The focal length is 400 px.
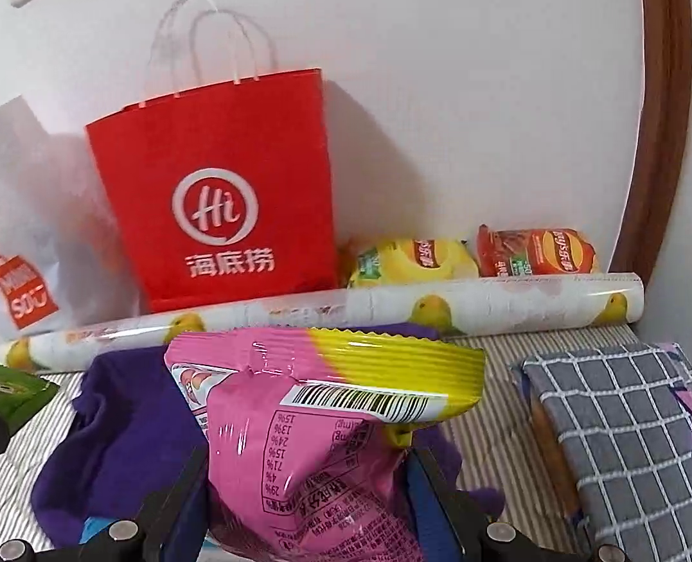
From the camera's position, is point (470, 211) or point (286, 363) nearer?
point (286, 363)

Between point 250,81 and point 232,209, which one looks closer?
point 250,81

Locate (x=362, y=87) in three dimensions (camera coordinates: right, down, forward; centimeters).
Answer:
(2.2, -22.6, 41.9)

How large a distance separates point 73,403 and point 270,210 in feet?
0.888

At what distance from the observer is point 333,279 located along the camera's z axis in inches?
16.76

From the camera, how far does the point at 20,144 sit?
0.293 metres

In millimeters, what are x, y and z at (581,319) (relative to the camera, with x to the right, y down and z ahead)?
(274, 33, 402)

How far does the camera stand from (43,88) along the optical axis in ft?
1.160

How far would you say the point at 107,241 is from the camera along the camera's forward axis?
40.6 cm

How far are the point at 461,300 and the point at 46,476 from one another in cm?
42.1

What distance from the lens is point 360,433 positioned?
8.8cm

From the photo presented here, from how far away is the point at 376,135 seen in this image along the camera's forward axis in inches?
17.83

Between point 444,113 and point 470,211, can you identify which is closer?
point 444,113

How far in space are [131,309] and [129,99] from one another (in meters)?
0.262

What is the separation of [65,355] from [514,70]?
63.1 cm

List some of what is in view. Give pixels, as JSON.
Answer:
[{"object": "grey checked pouch", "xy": [652, 482]}]

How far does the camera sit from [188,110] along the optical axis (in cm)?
31.3

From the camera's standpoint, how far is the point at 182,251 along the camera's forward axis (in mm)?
392
